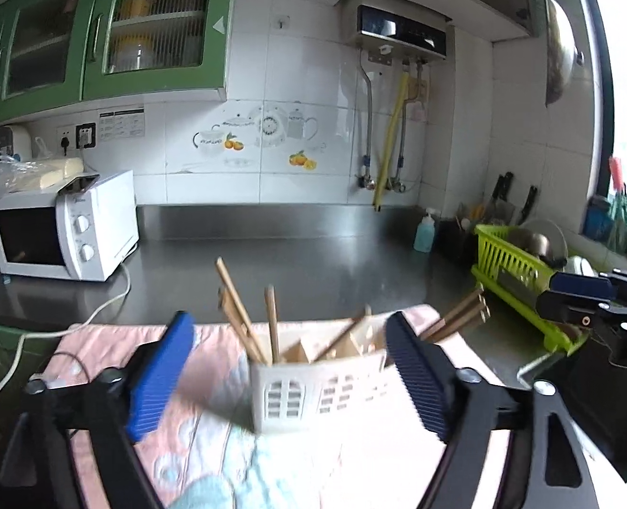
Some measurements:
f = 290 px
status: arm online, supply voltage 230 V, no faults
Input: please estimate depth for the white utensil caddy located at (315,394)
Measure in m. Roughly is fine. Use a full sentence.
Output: Seen from the camera, the white utensil caddy located at (315,394) lies at a depth of 0.31 meters.
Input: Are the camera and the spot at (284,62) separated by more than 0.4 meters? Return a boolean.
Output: True
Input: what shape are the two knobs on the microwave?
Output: round
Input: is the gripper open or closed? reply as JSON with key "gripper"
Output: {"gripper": "open"}
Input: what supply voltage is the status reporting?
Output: 230 V
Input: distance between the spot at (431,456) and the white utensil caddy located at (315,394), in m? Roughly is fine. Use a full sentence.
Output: Measured point to point, the spot at (431,456) and the white utensil caddy located at (315,394) are 0.20 meters apart.
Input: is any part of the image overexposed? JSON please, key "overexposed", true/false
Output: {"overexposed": true}
